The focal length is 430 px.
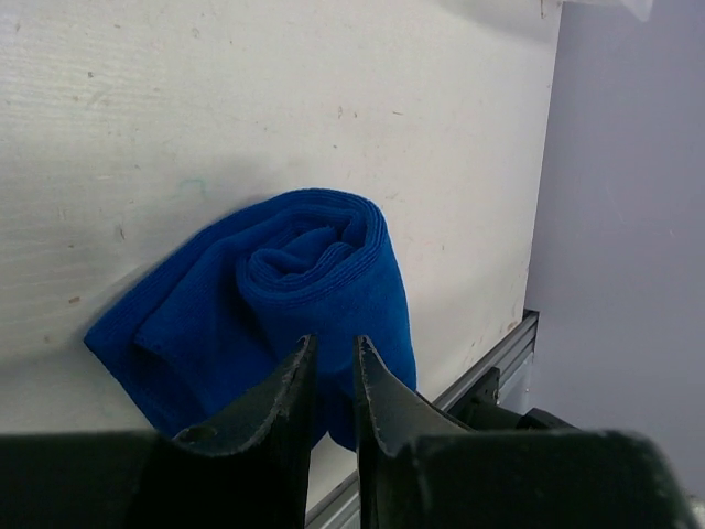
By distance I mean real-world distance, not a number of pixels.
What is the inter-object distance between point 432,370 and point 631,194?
413mm

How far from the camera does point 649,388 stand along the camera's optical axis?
644 mm

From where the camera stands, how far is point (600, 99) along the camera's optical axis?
598mm

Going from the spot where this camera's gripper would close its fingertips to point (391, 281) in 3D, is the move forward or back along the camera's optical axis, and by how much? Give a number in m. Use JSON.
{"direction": "forward", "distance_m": 0.036}

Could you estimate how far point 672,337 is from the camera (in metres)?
0.611

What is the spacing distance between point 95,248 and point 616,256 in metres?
0.672

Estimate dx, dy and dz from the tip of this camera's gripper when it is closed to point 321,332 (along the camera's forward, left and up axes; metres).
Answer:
(0.030, 0.008, -0.002)

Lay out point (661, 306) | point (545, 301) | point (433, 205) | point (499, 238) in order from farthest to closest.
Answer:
point (545, 301)
point (661, 306)
point (499, 238)
point (433, 205)

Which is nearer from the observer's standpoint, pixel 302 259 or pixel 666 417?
pixel 302 259

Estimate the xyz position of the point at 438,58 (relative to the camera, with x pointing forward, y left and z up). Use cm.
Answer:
(33.4, -6.2, 16.4)

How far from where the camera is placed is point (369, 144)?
0.283m

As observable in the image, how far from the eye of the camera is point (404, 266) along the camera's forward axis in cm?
34.7

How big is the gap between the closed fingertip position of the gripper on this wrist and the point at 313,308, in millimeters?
27

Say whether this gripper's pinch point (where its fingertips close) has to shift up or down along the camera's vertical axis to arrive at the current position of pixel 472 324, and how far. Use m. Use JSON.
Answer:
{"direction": "down", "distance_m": 0.041}

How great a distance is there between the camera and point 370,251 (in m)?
0.174

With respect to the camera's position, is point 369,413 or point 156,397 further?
point 156,397

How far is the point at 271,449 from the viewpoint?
2.42 inches

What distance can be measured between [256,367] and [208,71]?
131mm

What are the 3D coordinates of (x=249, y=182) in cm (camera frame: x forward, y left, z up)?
(21.1, 5.4, 4.2)

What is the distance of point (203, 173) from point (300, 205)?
0.045m

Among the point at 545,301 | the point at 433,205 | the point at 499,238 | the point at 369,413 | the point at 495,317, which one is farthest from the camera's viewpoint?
the point at 545,301

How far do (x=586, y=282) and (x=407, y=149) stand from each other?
1.581 ft

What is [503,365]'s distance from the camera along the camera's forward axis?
0.612 m

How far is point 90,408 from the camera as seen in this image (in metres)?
0.168

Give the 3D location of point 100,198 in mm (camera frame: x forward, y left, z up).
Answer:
(158, 96, 26)

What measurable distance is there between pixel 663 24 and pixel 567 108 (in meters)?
0.139
